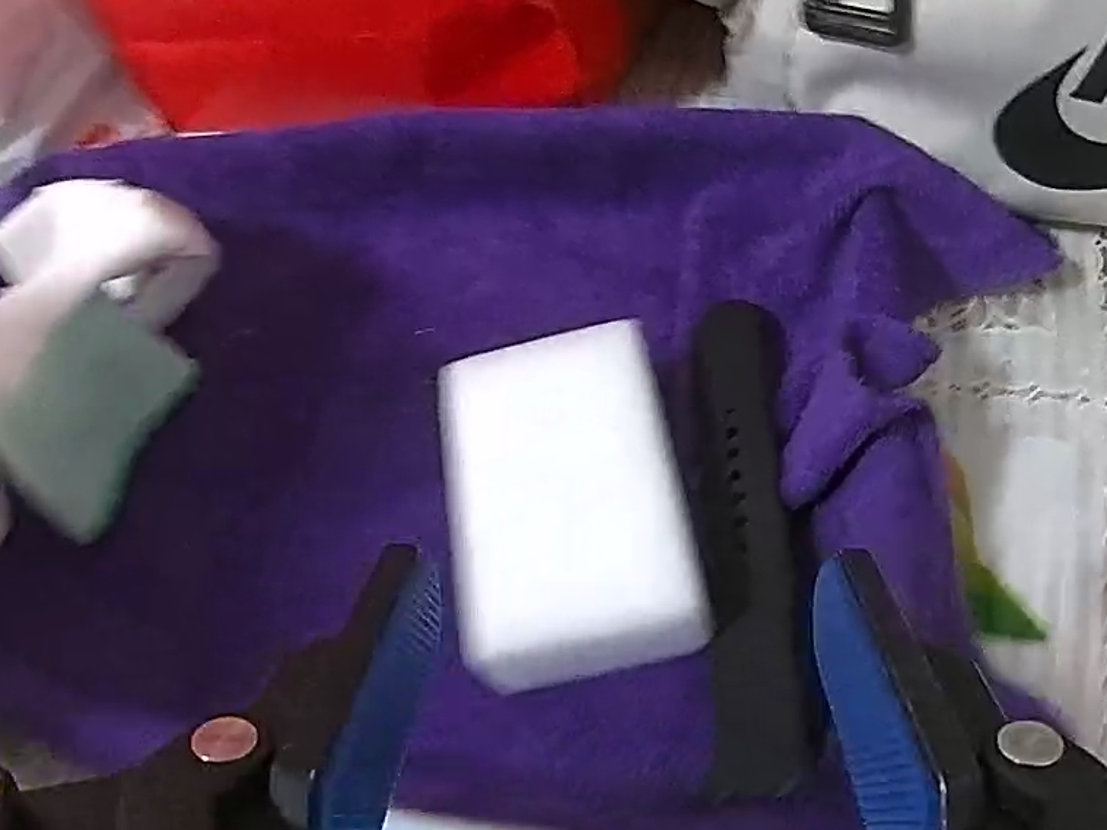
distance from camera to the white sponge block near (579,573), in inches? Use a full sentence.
Seen from the camera, the white sponge block near (579,573) lies at a depth of 7.1 inches.
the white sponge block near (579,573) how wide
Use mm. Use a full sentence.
Width-wise, the white sponge block near (579,573) comes in at 52 millimeters.
